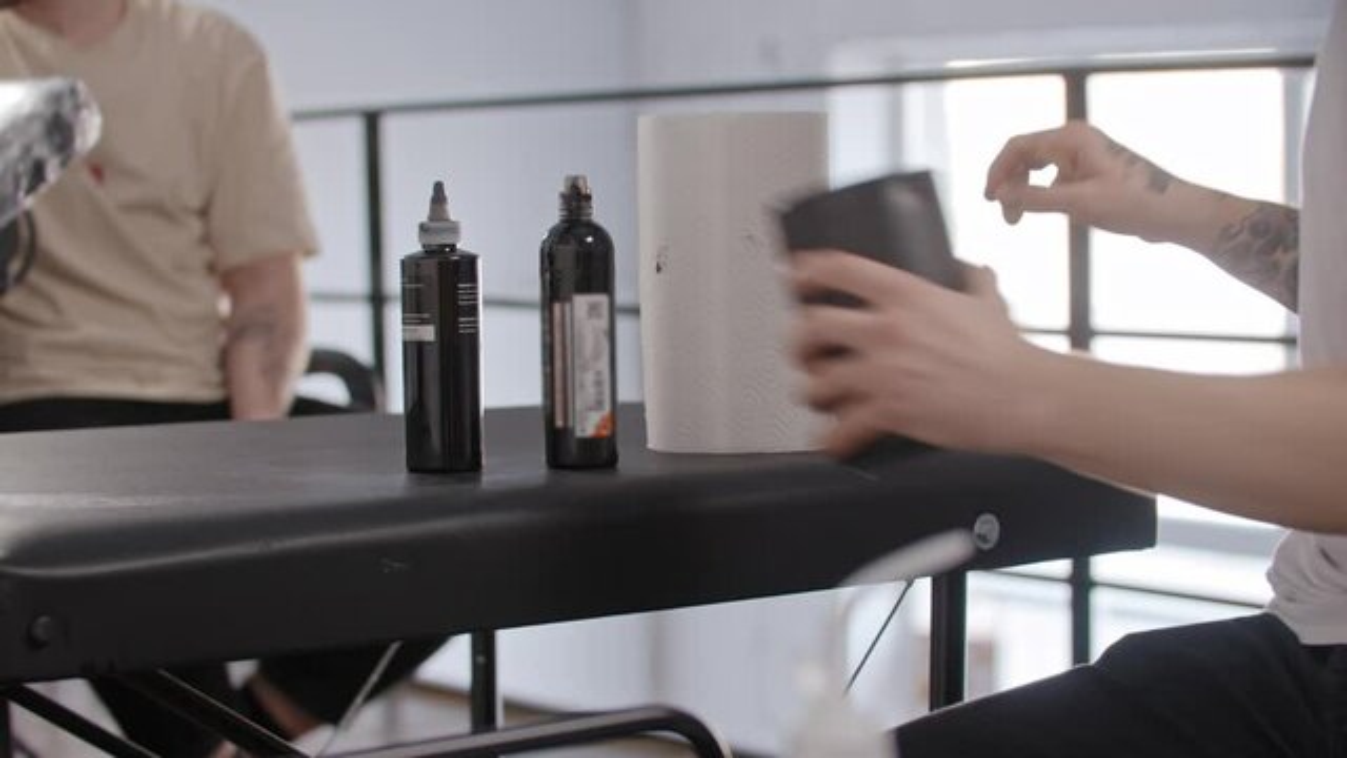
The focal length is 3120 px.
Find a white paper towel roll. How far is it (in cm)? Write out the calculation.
Location: (722, 278)
Edge pixels: (718, 451), (727, 114)
Size in pixels = sqrt((727 - 718)**2 + (451 - 114)**2) = 337 px
Physical size ~ 23.4 cm
Depth = focal length * physical size / size in pixels = 3120 * 23.4 / 337 = 216.6 cm
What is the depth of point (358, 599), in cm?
195.0
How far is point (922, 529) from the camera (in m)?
2.117
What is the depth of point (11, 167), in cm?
269.8
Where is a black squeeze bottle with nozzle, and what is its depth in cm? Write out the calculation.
Location: (443, 348)
Edge pixels: (438, 182), (443, 472)
Size in pixels = sqrt((443 - 438)**2 + (472 - 182)**2) = 290 px
Physical size ~ 19.6 cm
Depth = focal length * physical size / size in pixels = 3120 * 19.6 / 290 = 210.9 cm
